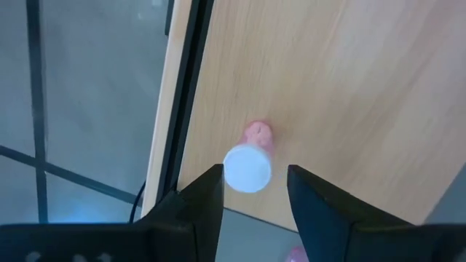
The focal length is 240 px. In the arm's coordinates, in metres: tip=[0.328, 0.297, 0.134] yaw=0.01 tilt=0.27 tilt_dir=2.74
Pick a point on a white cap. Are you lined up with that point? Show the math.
White cap: at (246, 161)
Spot straight below the gripper: (260, 166)
Error right in the picture ≈ -0.007 m
Error up in the picture ≈ 0.002 m
Picture right, in the arm's axes = (cos(yaw), sin(yaw)) = (cos(0.01), sin(0.01)) = (1.000, 0.010)
Picture up, in the arm's axes = (-sin(yaw), cos(yaw)) = (-0.010, 1.000)
Move = error right × picture right + error up × picture up = -0.007 × (1.000, 0.010) + 0.002 × (-0.010, 1.000) = (-0.007, 0.002) m
Goal = tip + move = (0.328, 0.297) + (-0.007, 0.002) = (0.321, 0.299) m
Distance to move = √((-0.007)² + 0.002²) = 0.007 m
Lined up (within 0.02 m)? 0.007 < 0.02, so yes
